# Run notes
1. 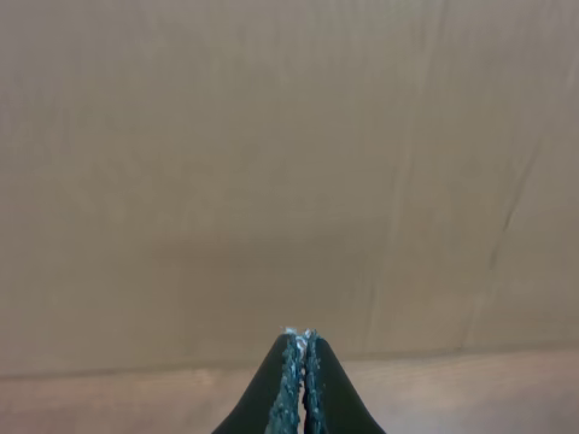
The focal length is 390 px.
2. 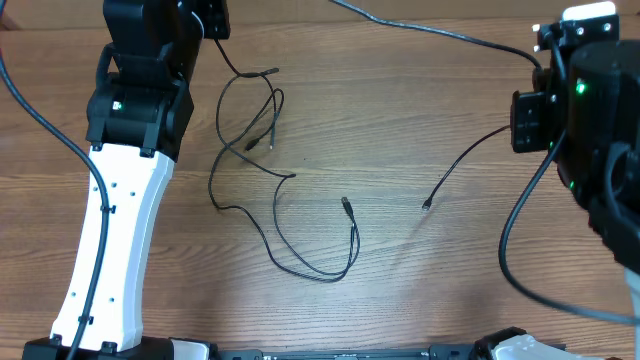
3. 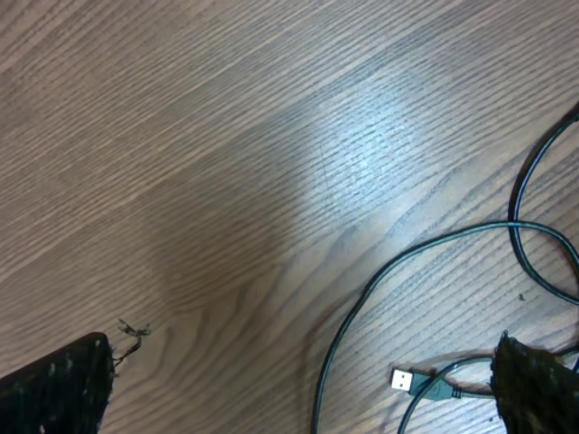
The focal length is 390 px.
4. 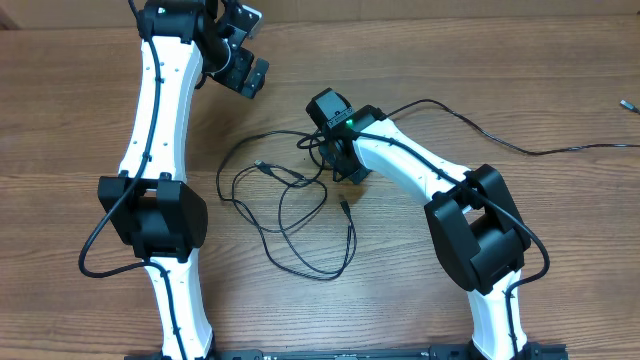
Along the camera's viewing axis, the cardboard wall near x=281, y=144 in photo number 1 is 38 cm out.
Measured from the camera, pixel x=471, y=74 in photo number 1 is 34 cm away.
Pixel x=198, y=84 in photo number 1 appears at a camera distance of 35 cm.
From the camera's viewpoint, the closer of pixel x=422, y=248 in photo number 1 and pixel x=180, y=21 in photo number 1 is pixel x=180, y=21 in photo number 1.
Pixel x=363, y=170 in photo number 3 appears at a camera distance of 26 cm.
